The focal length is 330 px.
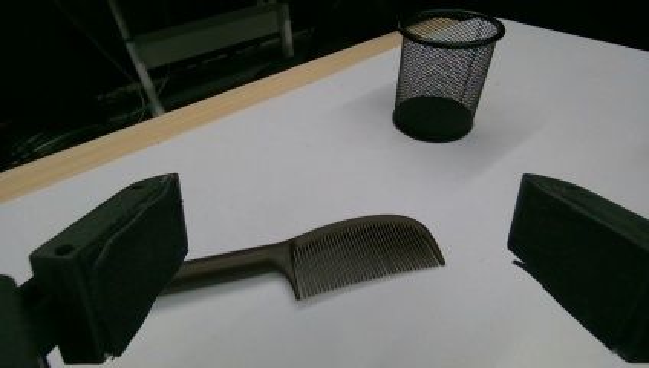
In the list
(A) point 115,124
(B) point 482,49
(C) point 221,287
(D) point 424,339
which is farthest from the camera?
(A) point 115,124

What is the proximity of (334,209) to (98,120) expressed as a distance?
5.409 feet

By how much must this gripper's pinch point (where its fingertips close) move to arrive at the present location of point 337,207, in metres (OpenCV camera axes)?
(0.001, 0.012, 0.161)

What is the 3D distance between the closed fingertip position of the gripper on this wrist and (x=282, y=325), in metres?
0.127

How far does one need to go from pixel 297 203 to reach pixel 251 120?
0.481 feet

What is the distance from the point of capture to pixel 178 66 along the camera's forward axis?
6.509 feet

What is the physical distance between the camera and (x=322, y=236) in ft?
0.795

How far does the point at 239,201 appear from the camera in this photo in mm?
287

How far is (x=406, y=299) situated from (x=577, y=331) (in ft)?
0.326

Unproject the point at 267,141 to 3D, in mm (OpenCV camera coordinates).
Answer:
(-60, -44, 349)

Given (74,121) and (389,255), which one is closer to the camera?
(389,255)

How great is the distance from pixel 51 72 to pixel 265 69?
0.965 metres

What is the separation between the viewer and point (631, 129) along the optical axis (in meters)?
0.331

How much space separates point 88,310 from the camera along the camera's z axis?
5.7cm

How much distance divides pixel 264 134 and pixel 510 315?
0.273 m

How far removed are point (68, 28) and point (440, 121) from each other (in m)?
1.634

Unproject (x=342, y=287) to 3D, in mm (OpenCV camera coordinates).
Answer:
(12, 69, 222)

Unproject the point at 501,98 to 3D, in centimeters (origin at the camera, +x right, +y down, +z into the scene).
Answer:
(20.6, -10.0, 38.6)

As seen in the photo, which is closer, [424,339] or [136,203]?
[136,203]

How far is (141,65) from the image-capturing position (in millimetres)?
1429

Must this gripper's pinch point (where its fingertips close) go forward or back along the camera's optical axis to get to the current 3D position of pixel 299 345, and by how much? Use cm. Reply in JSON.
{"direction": "forward", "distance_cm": 8.3}

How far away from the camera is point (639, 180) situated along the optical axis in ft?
0.917

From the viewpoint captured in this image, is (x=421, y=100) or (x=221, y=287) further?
(x=421, y=100)

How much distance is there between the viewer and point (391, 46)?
1.813 feet

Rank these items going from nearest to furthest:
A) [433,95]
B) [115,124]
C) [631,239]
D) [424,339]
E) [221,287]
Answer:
[631,239] → [424,339] → [221,287] → [433,95] → [115,124]

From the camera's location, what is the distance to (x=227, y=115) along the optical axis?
39.1 centimetres

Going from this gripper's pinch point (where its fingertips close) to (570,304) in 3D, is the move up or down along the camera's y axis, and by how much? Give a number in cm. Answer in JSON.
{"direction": "down", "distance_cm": 1.9}
